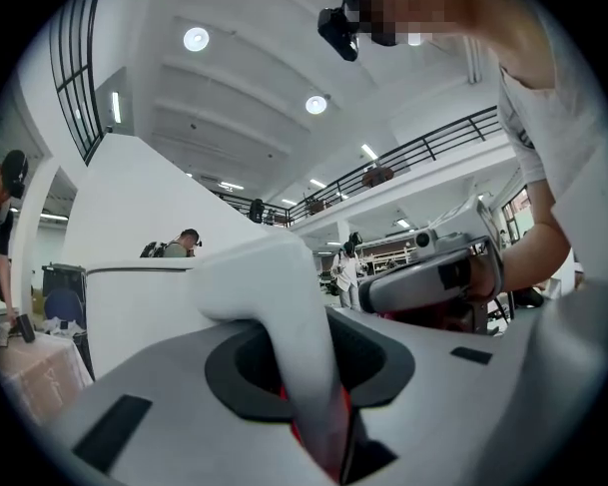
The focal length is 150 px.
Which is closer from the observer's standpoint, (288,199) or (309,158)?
(309,158)

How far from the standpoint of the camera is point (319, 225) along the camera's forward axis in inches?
175.25

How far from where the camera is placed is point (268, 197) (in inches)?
312.55

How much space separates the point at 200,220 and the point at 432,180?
4.533 metres

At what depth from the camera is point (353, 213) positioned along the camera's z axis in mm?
3679

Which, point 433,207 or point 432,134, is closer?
point 432,134

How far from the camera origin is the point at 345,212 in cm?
382.3

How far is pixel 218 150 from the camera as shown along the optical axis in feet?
15.584

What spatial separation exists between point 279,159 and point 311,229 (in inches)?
136.12

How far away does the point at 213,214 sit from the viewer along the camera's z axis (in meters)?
2.449

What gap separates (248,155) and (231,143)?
82.7 cm

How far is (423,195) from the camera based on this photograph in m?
2.791

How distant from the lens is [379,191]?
314.3cm

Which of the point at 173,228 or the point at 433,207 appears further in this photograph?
the point at 433,207

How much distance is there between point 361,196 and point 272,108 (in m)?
3.838

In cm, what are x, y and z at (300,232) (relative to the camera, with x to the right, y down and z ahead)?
(-13.6, -37.1, 505.0)

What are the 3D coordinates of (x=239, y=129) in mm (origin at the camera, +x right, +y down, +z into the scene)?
(-2205, -3831, 4148)

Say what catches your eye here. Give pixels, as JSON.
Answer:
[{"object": "handle", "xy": [290, 328]}]
